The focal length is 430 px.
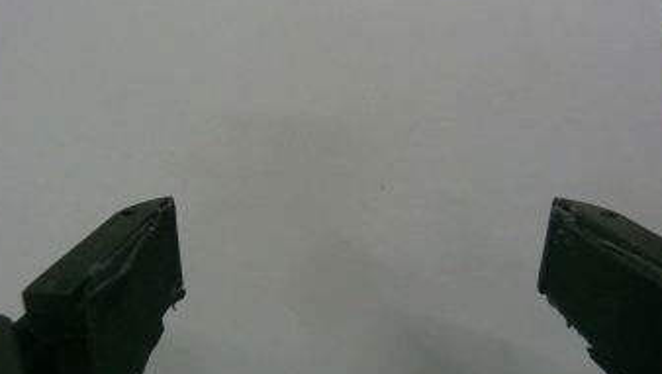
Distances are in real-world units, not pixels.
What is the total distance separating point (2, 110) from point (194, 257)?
11.8 centimetres

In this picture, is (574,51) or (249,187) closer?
(249,187)

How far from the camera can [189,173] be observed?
16.5cm

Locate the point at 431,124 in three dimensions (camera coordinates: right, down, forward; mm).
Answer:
(42, -26, 179)

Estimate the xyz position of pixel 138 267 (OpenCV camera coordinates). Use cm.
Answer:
(-3.4, 1.4, 7.4)

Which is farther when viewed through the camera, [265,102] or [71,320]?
[265,102]

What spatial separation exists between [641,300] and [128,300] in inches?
3.27

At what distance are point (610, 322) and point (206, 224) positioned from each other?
0.123m

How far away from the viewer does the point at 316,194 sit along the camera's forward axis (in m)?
0.160

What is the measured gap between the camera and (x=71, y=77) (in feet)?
0.634

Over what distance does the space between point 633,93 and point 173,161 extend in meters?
0.200

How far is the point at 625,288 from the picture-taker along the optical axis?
6.9 cm

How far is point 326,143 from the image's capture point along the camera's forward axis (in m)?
0.173

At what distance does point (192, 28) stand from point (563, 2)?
0.192 meters

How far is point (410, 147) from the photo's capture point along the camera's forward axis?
17.3cm

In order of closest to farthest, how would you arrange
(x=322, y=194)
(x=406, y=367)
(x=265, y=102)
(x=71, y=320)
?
(x=71, y=320)
(x=406, y=367)
(x=322, y=194)
(x=265, y=102)

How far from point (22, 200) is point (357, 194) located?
126 mm

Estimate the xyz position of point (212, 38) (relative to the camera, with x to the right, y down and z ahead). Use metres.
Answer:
(-0.058, -0.073, 0.208)

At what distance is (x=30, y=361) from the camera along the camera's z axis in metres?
0.060

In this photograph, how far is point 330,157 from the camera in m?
0.169

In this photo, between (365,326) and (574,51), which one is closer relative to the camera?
(365,326)

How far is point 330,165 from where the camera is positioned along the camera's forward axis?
0.549 ft

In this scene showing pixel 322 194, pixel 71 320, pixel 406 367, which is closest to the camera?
pixel 71 320
